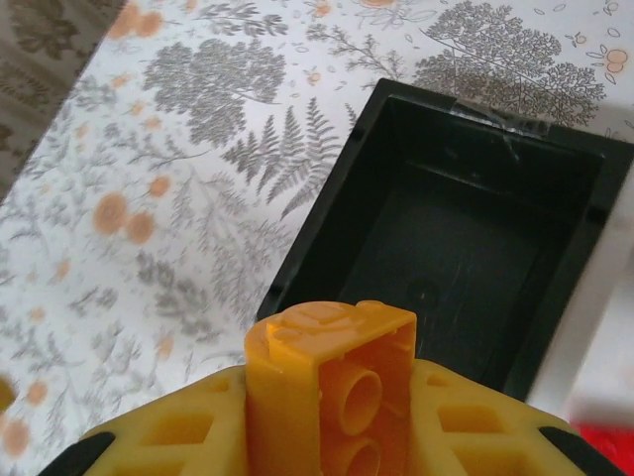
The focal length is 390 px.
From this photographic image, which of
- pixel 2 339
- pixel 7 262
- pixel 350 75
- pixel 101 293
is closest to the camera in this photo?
pixel 350 75

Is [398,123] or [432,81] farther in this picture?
[432,81]

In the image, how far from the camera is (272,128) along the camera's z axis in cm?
31.3

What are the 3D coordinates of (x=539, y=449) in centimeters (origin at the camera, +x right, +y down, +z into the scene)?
(3.2, 3.1, 5.6)

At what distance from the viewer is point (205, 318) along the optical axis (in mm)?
291

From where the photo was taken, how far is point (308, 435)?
67 millimetres

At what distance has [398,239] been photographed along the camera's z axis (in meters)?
0.255

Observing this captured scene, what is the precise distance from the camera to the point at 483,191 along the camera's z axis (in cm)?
24.4

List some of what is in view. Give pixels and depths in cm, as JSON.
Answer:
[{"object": "orange brick", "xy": [332, 377], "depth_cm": 7.1}]

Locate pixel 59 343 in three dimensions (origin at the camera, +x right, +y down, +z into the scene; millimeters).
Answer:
(-224, 91, 330)

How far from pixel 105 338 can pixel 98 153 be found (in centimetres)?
17.8

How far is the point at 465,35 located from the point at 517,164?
0.446ft

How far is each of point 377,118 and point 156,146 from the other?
23.6 cm

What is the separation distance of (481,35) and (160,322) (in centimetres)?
32.2

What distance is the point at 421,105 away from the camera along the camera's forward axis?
0.626 feet

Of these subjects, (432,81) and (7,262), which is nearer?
(432,81)

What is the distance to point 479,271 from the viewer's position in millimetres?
234

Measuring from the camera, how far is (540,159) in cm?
18.3
